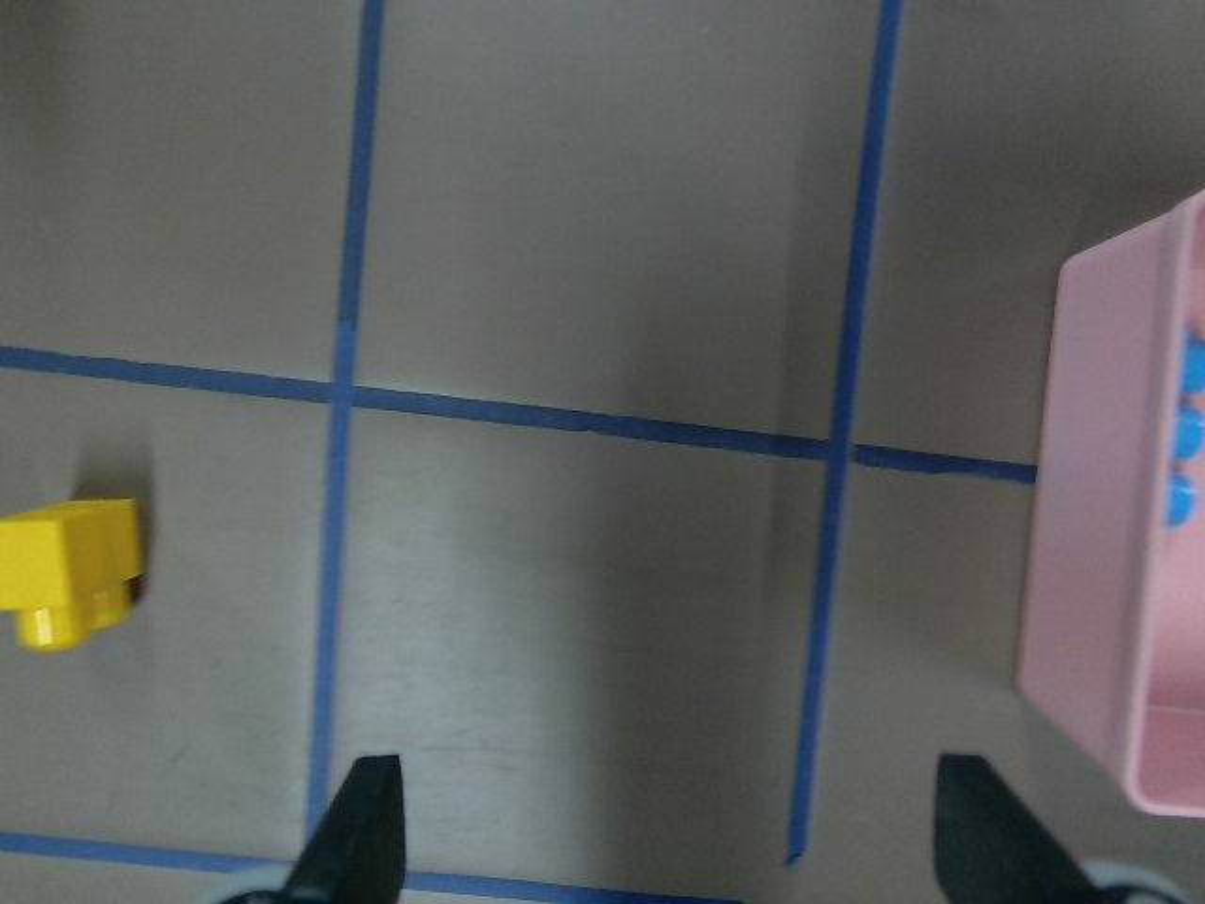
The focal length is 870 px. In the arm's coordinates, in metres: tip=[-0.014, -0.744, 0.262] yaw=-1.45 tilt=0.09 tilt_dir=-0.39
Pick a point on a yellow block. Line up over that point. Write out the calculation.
Yellow block: at (72, 554)
Going straight down, the gripper lands at: (614, 554)
Offset right in the image: about -0.228 m
Offset up in the image: about 0.014 m
Image right, in the arm's axes = (cos(yaw), sin(yaw)) = (cos(-1.45), sin(-1.45)) = (0.121, -0.993)
Image up, in the arm's axes = (-sin(yaw), cos(yaw)) = (0.993, 0.121)
Move = offset right * image right + offset up * image up = -0.228 * (0.121, -0.993) + 0.014 * (0.993, 0.121) = (-0.014, 0.228) m
Goal = tip + move = (-0.014, -0.744) + (-0.014, 0.228) = (-0.028, -0.516) m
Length of the move = sqrt((-0.014)^2 + 0.228^2) = 0.228 m
Already lined up (within 0.02 m)? 0.228 >= 0.02, so no
